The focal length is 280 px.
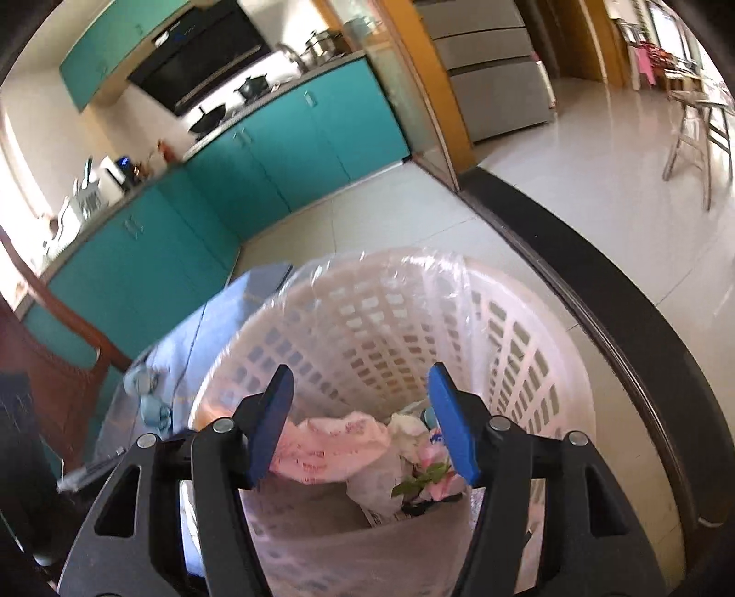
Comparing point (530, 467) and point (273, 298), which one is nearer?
point (530, 467)

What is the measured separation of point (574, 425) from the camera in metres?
0.094

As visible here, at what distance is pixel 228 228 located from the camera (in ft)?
5.576

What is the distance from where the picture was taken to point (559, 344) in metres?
0.121

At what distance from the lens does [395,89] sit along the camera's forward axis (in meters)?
1.163

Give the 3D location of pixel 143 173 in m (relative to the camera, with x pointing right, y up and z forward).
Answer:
(-1.447, 0.816, 1.296)

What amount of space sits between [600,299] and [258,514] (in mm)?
823

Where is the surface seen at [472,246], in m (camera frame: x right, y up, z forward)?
(0.383, 0.182, 0.931)

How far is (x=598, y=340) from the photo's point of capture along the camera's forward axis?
486mm

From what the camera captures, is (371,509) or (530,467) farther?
(371,509)

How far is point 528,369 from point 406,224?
1.112 m

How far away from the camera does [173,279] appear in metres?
1.070

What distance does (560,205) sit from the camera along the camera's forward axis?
0.862 metres

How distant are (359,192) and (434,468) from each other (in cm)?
163.3

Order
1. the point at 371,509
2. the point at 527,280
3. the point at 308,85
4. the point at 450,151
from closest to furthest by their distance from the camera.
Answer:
the point at 371,509 → the point at 527,280 → the point at 450,151 → the point at 308,85

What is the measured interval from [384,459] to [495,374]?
132mm

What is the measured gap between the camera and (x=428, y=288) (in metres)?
0.213
